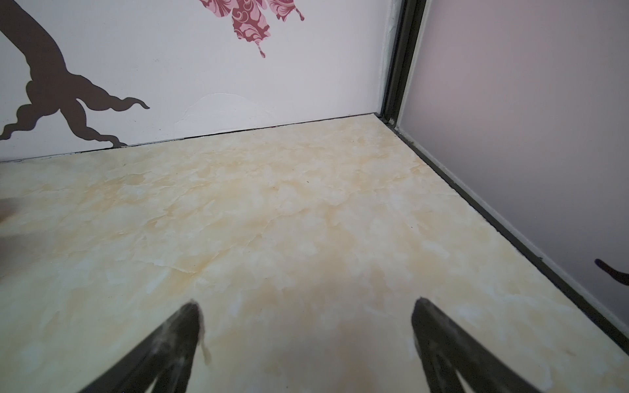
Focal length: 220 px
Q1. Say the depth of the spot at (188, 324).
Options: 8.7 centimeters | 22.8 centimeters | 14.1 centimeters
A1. 8.7 centimeters

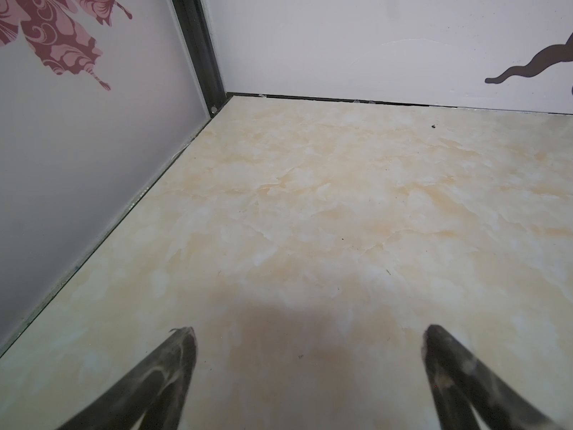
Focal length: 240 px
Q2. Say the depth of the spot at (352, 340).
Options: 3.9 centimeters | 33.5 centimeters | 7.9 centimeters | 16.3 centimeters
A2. 16.3 centimeters

